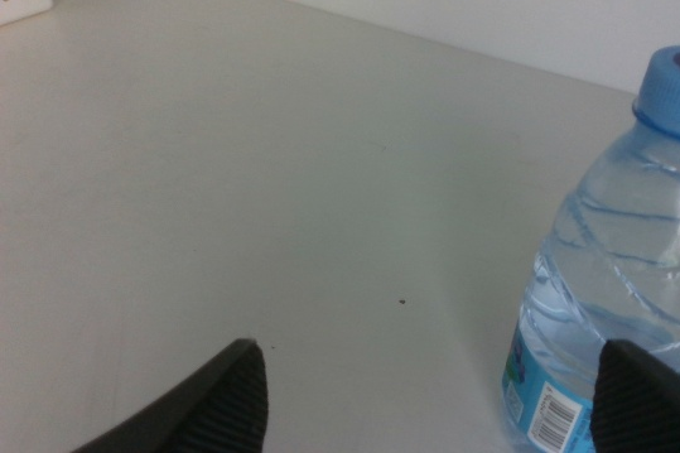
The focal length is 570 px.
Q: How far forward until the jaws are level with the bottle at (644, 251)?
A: 47 millimeters
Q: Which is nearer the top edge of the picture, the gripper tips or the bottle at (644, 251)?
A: The bottle at (644, 251)
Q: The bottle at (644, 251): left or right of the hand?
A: Right
